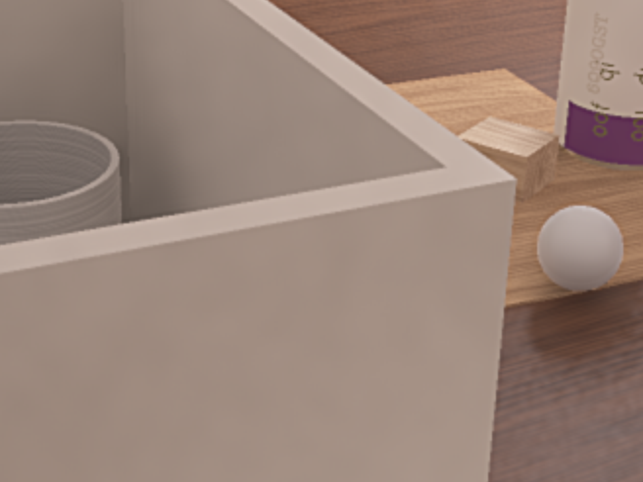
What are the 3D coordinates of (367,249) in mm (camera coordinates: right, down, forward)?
(11, 2, 327)

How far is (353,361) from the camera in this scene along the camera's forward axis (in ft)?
1.116

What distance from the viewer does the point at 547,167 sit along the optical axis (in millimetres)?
737

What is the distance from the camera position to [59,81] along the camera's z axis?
1.911 ft

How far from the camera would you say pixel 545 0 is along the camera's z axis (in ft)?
3.468

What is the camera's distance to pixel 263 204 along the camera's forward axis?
321 millimetres

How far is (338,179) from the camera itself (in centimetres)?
40.6

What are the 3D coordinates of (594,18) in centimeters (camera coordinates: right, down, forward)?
(14.8, -12.1, 72.9)

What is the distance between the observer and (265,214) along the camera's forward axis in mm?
316

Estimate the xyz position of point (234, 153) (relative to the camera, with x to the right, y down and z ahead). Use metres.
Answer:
(-0.031, -0.031, 0.485)

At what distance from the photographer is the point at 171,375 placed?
318 mm

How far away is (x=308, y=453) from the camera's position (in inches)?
13.65
